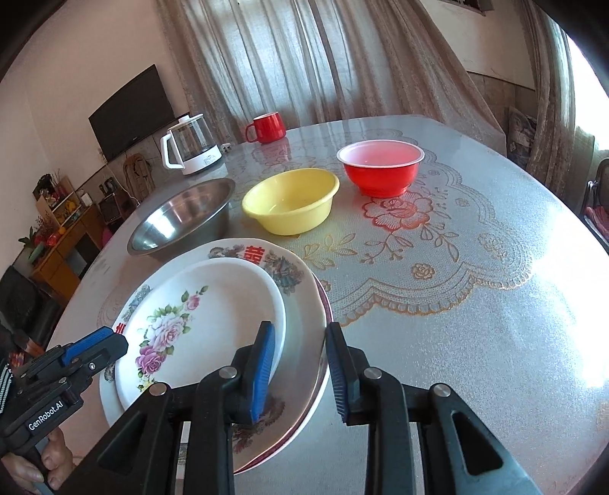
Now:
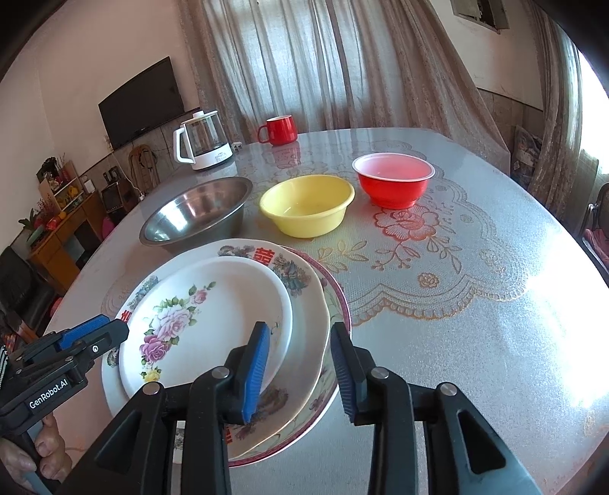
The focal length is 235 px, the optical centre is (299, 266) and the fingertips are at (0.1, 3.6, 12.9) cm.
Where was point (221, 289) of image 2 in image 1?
[213, 293]
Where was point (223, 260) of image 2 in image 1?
[214, 262]
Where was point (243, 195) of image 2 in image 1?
[225, 196]
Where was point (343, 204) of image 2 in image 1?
[327, 196]
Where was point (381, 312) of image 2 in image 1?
[371, 310]
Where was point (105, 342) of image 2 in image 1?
[102, 358]
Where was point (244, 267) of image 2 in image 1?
[235, 268]
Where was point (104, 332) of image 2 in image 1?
[101, 349]
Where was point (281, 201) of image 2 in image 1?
[265, 199]
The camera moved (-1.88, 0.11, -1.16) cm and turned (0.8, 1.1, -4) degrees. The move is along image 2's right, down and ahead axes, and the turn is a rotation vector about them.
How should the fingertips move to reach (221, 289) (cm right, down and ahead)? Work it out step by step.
In image 1: (213, 293)
Lens distortion: too large to triangulate
Depth ≈ 20.3 cm
Right of the camera ≈ -7.0 cm
Down from the camera ≈ 2.1 cm
Offset = (right, down, depth) - fingertips = (-7.0, 2.1, 20.3) - (0.1, 3.6, 12.9) = (-7.1, -1.5, 7.4) cm
Between the fingers? no
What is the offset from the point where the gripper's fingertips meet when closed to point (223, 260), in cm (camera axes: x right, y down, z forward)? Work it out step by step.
In image 1: (214, 262)
Lens distortion: too large to triangulate
Depth ≈ 20.8 cm
Right of the camera ≈ -6.9 cm
Down from the camera ≈ -0.5 cm
Offset = (right, down, depth) - fingertips = (-6.9, -0.5, 20.8) - (0.1, 3.6, 12.9) = (-7.0, -4.1, 7.9) cm
Between the fingers? no
